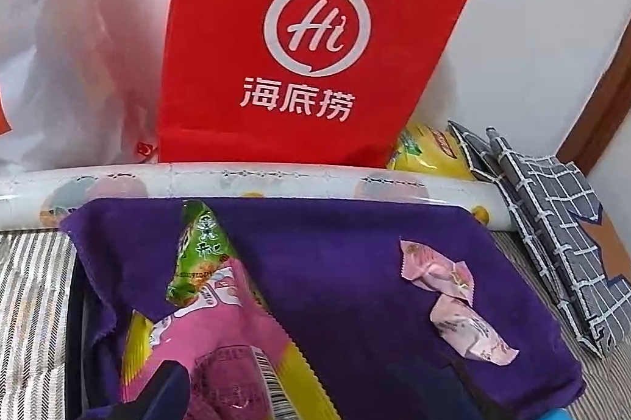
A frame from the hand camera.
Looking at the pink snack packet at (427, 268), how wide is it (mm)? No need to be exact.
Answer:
about 29 mm
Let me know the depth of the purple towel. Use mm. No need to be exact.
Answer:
about 281 mm
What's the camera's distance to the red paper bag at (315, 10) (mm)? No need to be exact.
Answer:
about 232 mm
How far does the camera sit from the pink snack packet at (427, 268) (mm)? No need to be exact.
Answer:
about 278 mm
